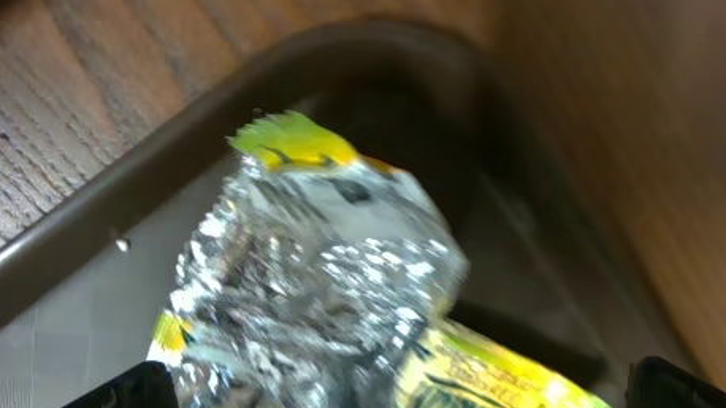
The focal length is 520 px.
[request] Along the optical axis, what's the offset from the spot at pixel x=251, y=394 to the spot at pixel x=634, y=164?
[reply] 3 cm.
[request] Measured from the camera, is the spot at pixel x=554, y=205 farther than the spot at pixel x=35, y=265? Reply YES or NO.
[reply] YES.
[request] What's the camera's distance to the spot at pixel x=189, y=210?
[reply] 14 cm.
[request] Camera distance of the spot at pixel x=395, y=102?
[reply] 15 cm.
